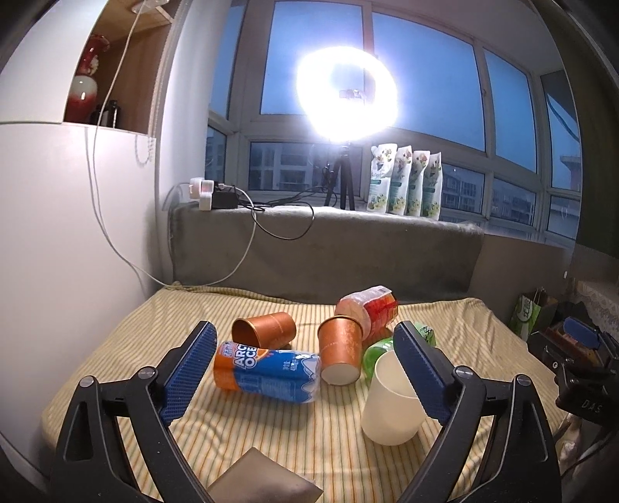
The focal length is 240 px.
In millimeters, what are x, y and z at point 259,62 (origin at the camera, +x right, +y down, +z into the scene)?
(-261, -1112, 1006)

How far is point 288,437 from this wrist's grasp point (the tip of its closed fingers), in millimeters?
177

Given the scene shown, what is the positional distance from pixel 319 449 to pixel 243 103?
140.8 cm

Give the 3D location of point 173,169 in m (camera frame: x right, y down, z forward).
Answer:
(-0.375, -0.252, 0.575)

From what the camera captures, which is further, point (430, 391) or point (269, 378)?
point (269, 378)

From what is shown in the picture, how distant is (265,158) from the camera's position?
48.64 inches

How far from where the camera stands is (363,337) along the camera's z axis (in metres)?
0.36

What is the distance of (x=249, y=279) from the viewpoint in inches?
21.85

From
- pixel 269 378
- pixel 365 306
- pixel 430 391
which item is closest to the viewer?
pixel 430 391

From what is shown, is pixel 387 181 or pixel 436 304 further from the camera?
pixel 387 181

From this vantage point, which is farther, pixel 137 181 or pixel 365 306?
pixel 137 181

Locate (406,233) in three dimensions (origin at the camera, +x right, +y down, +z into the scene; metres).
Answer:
(0.242, -0.058, 0.531)

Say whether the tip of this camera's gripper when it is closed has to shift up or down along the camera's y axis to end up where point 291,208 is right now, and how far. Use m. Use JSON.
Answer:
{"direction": "up", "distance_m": 0.147}

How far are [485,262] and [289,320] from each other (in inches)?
22.98

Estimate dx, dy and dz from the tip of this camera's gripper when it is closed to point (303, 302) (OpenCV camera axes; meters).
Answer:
(-0.002, 0.074, 0.434)

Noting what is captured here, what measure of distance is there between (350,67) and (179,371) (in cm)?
151.4

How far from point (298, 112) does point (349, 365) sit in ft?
4.23

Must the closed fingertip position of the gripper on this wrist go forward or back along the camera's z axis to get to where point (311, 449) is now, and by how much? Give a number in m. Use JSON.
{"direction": "forward", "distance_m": 0.059}

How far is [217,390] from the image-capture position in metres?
0.26

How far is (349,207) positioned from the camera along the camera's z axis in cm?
65.1

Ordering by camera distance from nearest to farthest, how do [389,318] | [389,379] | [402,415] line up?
[402,415], [389,379], [389,318]

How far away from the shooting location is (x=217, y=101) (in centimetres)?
93.7

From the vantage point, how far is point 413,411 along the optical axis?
0.17 m

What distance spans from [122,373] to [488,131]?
2031 millimetres

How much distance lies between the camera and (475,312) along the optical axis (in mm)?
459

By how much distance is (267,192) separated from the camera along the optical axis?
128.3 centimetres

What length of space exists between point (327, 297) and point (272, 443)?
394 millimetres
